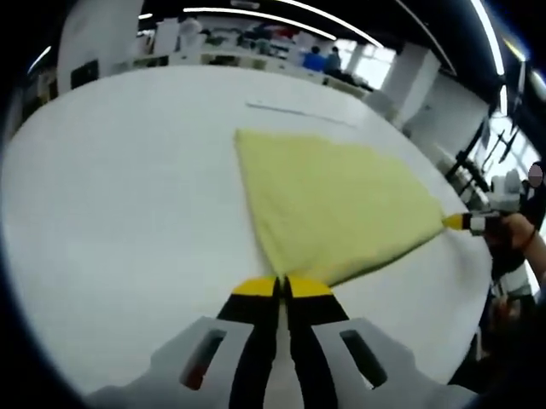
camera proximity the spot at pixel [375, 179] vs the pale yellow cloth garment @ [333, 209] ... the pale yellow cloth garment @ [333, 209]
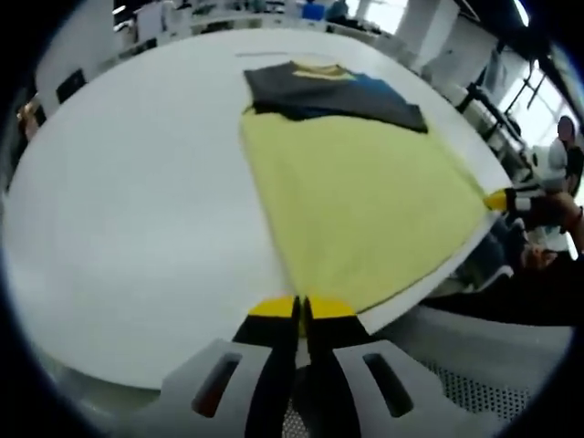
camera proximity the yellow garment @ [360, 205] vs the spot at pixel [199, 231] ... the spot at pixel [199, 231]
